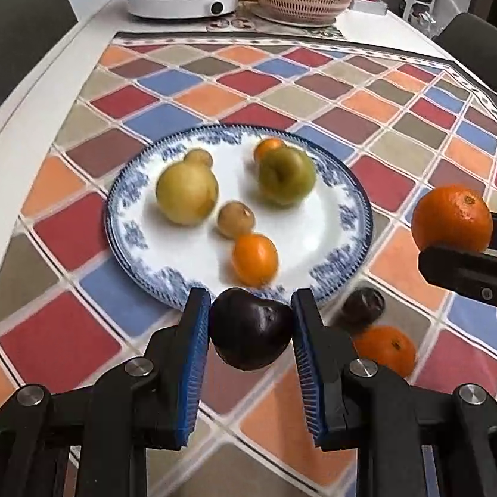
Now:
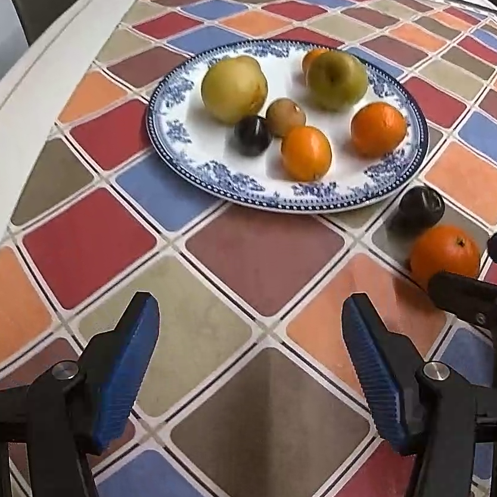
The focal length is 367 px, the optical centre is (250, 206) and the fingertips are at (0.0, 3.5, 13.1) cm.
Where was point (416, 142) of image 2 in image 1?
[362, 236]
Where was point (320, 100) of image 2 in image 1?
[269, 197]
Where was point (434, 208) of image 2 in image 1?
[374, 308]
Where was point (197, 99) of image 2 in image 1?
[152, 198]
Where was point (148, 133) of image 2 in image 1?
[107, 236]
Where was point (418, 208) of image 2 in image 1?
[359, 310]
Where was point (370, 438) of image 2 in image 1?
out of view
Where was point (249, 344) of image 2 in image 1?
[209, 441]
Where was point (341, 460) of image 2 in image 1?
out of view
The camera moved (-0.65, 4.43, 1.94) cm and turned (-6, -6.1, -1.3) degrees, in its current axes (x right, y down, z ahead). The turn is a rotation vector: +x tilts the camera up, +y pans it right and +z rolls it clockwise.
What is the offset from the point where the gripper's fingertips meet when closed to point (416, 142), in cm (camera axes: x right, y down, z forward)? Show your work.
Same point in image 1: (362, 236)
Lens distortion: too large to triangulate
Depth ~ 25.0 cm
Right of the camera ~ 12.3 cm
Down from the camera ~ -4.8 cm
Offset = (right, down, depth) - fingertips = (12.3, -4.8, 25.0) - (0.0, 3.5, 13.1) = (12.3, -8.3, 11.9) cm
Would the fingertips close on that exact spot? no
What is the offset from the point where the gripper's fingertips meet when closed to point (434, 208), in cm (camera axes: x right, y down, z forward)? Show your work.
Same point in image 1: (374, 308)
Lens distortion: too large to triangulate
Depth ~ 19.7 cm
Right of the camera ~ 10.8 cm
Down from the camera ~ 0.1 cm
Offset = (right, down, depth) - fingertips = (10.8, 0.1, 19.7) - (0.0, 3.5, 13.1) = (10.8, -3.4, 6.6) cm
Would the fingertips close on that exact spot? no
